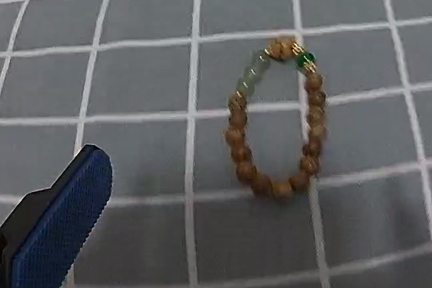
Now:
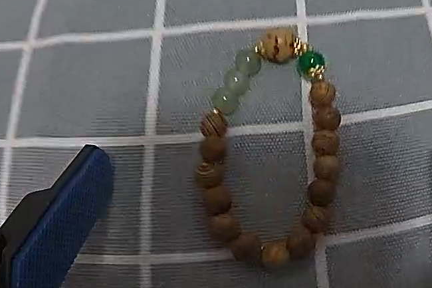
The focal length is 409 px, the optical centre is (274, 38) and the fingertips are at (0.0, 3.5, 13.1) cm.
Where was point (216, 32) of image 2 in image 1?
[237, 40]
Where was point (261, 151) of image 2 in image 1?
[270, 121]
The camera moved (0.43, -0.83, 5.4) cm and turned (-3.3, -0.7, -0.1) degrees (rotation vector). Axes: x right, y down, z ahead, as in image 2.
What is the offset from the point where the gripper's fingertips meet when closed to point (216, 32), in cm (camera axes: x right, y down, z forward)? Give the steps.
Same point in image 1: (237, 40)
Lens distortion: small
Corrected for the turn = (237, 40) rotated by (3.3, 0.7, 0.1) degrees = (242, 16)
Shift in x = 242 − 216 = 26 px
Pixels from centre = 242 − 274 = -32 px
Depth = (focal length × move right − pixels from centre × move ahead) ÷ shift = (409 × 0.43 − (-32) × 5.4) ÷ 26 = (175.87 − (-172.8)) ÷ 26 = 348.67 ÷ 26 = 13.4 cm
Right of the camera = (x − centre x) × depth ÷ focal length = (216 − 274) × 13.4 ÷ 409 = -1.9 cm
Down from the camera = (y − centre y) × depth ÷ focal length = (32 − 38) × 13.4 ÷ 409 = -0.2 cm
From the fingertips = (right, down, depth) − fingertips = (-1.9, -0.2, 13.4) − (0.0, 3.5, 13.1) = (-1.9, -3.7, 0.3) cm
Would closing now pinch that exact spot? no
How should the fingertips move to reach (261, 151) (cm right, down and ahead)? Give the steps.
Same point in image 1: (270, 121)
Lens distortion: small
Corrected for the turn = (270, 121) rotated by (3.3, 0.7, 0.1) degrees = (275, 97)
Shift in y = 97 − 151 = -54 px
Pixels from centre = 97 − 38 = 59 px
Depth = (focal length × move down − pixels from centre × move ahead) ÷ shift = (409 × (-0.83) − 59 × 5.4) ÷ (-54) = (-339.47 − 318.6) ÷ (-54) = -658.07 ÷ (-54) = 12.2 cm
Right of the camera = (x − centre x) × depth ÷ focal length = (261 − 274) × 12.2 ÷ 409 = -0.4 cm
Down from the camera = (y − centre y) × depth ÷ focal length = (151 − 38) × 12.2 ÷ 409 = 3.4 cm
From the fingertips = (right, down, depth) − fingertips = (-0.4, 3.4, 12.2) − (0.0, 3.5, 13.1) = (-0.4, -0.1, -0.9) cm
Would closing now pinch that exact spot? yes
